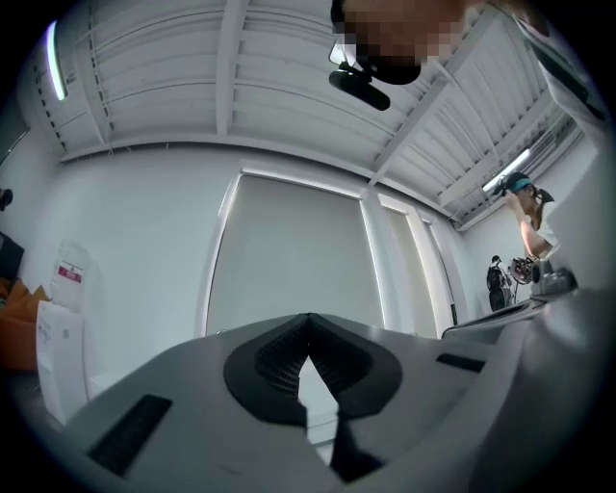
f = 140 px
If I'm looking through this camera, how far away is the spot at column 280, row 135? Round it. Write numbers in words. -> five feet
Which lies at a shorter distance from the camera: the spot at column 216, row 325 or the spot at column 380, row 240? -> the spot at column 216, row 325
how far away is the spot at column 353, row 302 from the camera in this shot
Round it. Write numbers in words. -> four feet
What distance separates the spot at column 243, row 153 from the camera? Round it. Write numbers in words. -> five feet
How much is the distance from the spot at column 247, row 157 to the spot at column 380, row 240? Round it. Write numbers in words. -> six feet
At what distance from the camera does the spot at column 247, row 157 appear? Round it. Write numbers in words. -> five feet
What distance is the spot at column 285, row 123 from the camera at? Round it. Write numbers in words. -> four feet
